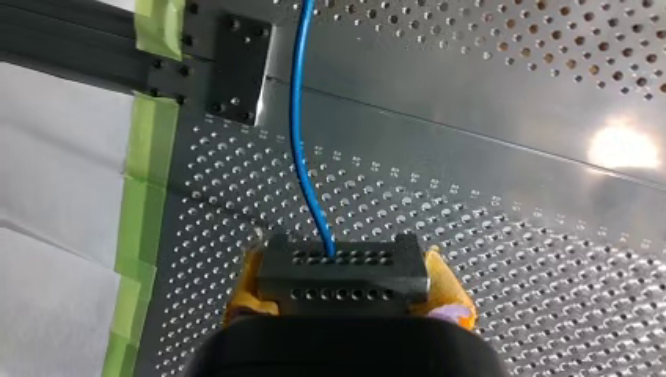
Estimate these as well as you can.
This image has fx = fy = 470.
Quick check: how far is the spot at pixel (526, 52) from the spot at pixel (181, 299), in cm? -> 44.8 cm
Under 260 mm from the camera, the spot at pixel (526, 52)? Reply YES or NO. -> NO
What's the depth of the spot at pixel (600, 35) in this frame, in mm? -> 403 mm
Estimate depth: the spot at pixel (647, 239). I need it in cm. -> 43.8 cm
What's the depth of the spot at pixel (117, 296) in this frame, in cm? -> 57.2 cm
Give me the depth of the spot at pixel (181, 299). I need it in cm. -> 55.4 cm
